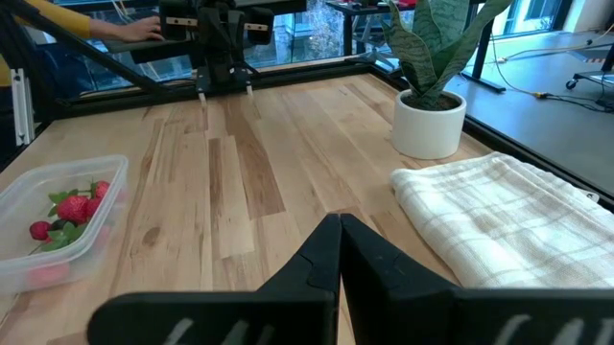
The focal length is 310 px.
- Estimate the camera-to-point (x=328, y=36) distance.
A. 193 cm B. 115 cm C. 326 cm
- C
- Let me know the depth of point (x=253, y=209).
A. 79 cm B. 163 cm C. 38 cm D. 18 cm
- C
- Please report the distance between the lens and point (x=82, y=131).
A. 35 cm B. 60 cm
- B
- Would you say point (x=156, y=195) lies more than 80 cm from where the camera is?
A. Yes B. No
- B
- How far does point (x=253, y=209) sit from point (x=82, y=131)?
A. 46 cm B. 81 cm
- A
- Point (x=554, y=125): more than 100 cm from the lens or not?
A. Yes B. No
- A
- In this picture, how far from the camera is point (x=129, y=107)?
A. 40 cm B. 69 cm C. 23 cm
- B
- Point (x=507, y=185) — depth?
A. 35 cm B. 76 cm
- A
